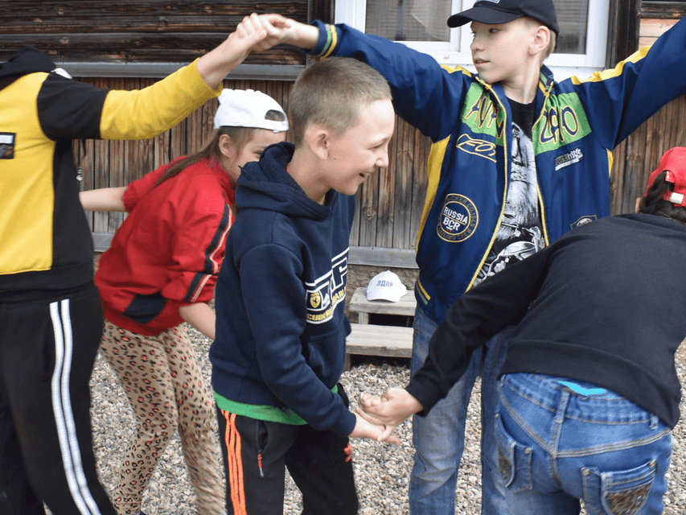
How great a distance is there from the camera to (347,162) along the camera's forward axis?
6.00ft

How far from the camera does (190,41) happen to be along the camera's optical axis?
536cm

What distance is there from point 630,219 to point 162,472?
2225 millimetres

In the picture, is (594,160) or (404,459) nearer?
(594,160)

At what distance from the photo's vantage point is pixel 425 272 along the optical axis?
2382 millimetres

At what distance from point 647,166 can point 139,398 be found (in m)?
3.80

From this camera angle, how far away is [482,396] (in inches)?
95.1

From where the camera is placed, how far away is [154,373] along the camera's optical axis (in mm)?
2571

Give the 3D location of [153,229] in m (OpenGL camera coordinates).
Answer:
(-0.61, 0.09, -2.48)

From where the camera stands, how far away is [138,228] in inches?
98.6

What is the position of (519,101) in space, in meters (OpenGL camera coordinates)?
(0.50, 0.45, -2.35)

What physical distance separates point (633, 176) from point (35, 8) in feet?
13.8

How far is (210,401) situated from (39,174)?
109 cm

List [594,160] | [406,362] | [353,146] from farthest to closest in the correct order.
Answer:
[406,362] → [594,160] → [353,146]

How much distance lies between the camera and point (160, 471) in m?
3.29

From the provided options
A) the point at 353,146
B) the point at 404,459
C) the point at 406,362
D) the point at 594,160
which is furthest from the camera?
the point at 406,362

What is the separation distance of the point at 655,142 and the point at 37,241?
427 cm

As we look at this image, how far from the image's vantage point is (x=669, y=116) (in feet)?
16.9

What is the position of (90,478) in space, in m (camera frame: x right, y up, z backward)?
(-0.68, -0.60, -2.08)

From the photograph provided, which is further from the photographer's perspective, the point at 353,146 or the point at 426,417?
the point at 426,417

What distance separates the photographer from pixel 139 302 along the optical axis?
8.20 ft

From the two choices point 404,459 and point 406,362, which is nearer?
point 404,459

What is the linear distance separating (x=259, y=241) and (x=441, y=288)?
2.47ft
